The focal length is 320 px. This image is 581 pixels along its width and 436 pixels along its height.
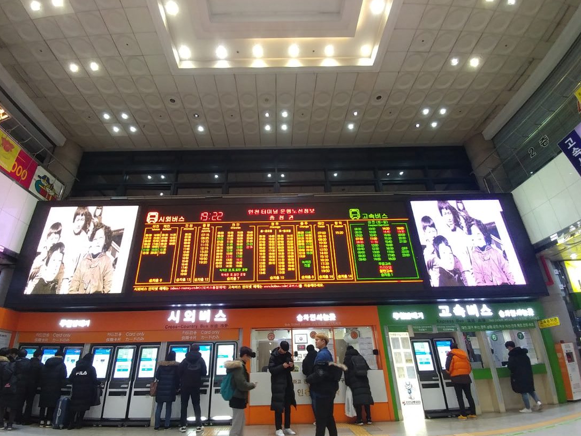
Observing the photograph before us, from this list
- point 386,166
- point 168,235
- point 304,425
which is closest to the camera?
point 304,425

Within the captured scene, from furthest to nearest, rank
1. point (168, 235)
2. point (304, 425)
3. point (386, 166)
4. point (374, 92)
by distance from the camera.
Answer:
point (386, 166) > point (374, 92) > point (168, 235) > point (304, 425)

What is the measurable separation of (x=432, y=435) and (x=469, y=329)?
338cm

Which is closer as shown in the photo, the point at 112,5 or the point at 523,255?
the point at 112,5

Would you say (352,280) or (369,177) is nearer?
(352,280)

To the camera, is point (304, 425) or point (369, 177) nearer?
point (304, 425)

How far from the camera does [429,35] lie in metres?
7.88

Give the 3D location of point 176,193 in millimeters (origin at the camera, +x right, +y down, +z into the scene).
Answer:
(-3777, -797, 10347)

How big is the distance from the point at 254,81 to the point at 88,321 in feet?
24.3

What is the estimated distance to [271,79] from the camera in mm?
8582

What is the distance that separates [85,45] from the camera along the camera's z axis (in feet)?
24.8

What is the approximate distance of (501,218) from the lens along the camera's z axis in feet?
28.6

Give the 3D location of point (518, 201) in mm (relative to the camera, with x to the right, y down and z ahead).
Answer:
(6367, -444, 9162)

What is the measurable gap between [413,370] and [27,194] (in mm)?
12149

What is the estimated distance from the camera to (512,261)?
8147 mm

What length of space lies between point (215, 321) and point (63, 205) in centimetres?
521

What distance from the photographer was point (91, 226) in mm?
7937

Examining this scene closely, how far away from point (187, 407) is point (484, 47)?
10963 millimetres

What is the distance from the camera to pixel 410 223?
8.28 m

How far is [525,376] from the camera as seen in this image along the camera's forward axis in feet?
22.3

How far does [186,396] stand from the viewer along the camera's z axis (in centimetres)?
592

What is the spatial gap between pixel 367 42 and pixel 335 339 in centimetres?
744

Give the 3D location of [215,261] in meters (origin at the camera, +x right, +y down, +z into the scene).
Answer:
(-1.80, 1.03, 7.42)
